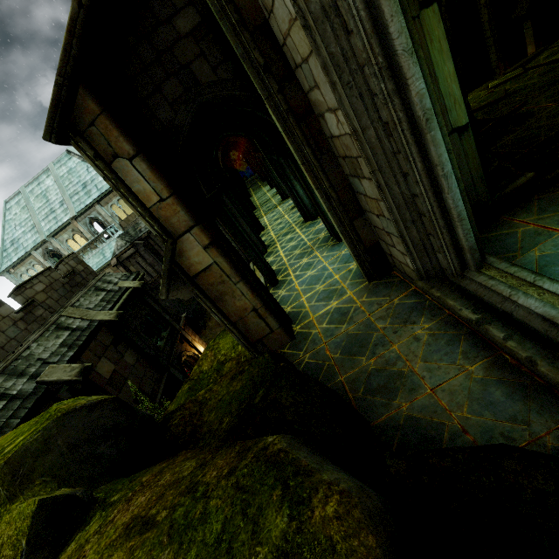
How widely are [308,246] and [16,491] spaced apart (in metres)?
8.30

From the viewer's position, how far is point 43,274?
14227 mm

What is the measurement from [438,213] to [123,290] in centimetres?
1763

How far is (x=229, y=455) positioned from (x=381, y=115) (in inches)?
165

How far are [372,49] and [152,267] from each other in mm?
31558

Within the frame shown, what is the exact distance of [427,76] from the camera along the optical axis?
3004mm

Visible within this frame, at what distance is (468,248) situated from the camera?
3.86 meters

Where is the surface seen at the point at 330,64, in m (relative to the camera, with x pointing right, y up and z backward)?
(0.61, 2.56, -3.33)

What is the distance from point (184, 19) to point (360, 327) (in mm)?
5669

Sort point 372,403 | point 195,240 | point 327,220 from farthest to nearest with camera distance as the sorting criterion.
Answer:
point 327,220 > point 195,240 > point 372,403

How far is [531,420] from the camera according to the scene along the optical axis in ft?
9.61

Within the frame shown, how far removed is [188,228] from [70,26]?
2.85m

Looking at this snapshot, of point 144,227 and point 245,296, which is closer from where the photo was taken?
point 245,296

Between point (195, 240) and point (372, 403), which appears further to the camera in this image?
point (195, 240)

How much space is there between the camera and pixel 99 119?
4039mm

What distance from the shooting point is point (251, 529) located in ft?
5.58

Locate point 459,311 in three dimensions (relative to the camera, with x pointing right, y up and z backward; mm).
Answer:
(2576, -455, -3992)

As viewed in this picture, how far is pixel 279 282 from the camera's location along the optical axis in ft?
28.8

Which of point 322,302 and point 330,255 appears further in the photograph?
point 330,255

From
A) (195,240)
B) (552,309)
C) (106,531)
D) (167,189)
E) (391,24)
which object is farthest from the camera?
(195,240)

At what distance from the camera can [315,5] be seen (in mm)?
3074

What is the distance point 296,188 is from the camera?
10617mm

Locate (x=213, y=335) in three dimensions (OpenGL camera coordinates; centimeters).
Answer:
(-637, -545, -2702)
